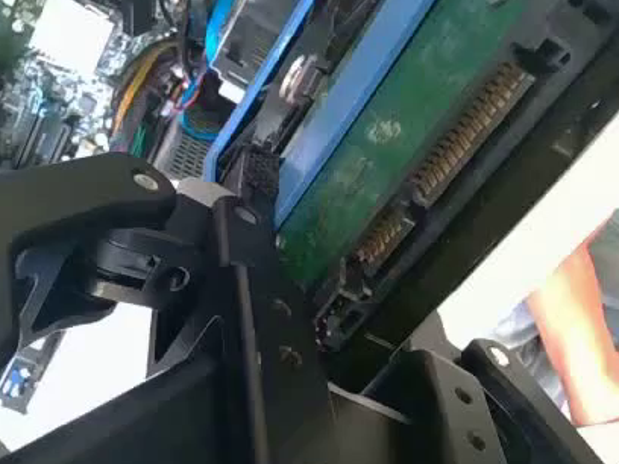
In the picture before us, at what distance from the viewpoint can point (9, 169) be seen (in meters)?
0.450

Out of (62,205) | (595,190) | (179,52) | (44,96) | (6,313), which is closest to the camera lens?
(6,313)

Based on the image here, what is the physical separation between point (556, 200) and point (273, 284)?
471mm

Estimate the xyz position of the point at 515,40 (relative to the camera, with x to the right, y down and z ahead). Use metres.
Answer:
(0.030, -0.028, 0.088)

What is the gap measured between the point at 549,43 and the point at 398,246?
0.038 meters

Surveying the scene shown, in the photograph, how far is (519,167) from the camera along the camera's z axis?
90 millimetres

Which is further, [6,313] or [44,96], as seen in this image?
[44,96]

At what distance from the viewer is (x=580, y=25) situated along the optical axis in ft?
0.271

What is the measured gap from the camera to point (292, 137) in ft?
0.501

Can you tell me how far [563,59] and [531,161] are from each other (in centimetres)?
1.5

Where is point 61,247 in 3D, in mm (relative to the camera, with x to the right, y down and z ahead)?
(-38, 2, 90)

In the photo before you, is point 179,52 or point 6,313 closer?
point 6,313

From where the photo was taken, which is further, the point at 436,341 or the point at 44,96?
the point at 44,96

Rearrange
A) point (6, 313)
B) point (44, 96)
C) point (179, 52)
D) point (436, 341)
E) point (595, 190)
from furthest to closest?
point (595, 190) > point (44, 96) > point (179, 52) > point (436, 341) > point (6, 313)

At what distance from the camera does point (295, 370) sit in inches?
3.14

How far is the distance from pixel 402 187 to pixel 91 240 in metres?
0.052

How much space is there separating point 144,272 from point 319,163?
46 mm

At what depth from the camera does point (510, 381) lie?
4.45 inches

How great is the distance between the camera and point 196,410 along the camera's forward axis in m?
0.074

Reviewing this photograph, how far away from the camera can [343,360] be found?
0.365 feet

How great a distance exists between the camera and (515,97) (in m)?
0.088

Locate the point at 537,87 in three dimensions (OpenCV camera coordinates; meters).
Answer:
(0.032, -0.021, 0.087)

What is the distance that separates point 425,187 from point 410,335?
0.093 ft
